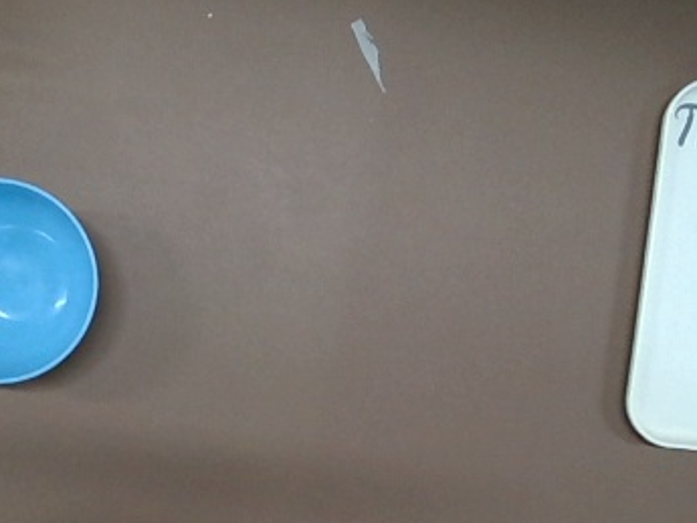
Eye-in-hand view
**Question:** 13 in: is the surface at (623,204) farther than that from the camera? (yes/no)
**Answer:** Yes.

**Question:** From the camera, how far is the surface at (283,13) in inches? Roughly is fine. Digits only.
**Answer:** 23

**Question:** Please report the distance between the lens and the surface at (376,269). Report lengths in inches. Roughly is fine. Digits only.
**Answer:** 23

